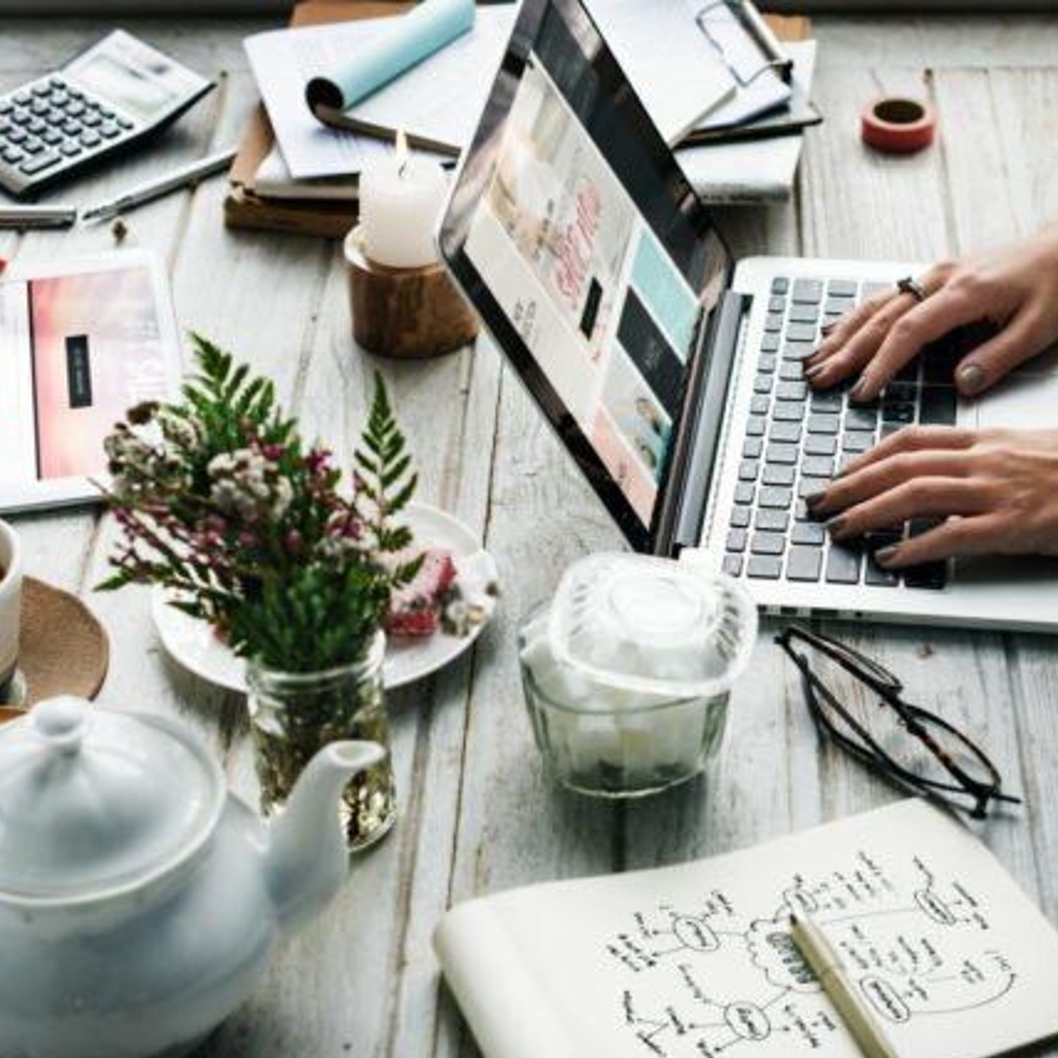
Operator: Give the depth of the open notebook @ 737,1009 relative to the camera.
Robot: Roughly 1165 mm.
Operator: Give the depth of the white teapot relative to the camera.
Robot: Roughly 1057 mm.
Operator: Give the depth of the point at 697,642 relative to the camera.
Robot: Roughly 1210 mm.
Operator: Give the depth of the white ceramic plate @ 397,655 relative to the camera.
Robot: Roughly 1320 mm.
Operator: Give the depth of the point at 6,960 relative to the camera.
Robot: Roughly 1075 mm.
